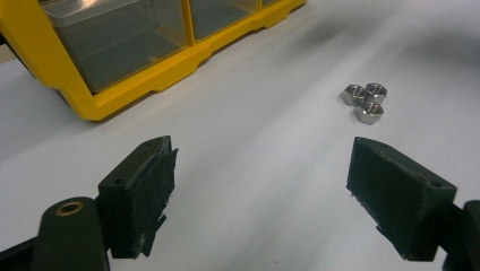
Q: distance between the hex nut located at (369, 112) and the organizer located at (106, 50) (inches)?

10 in

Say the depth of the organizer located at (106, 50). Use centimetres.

21 cm

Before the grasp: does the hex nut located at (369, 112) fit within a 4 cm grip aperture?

Yes

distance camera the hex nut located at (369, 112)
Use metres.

0.24 m

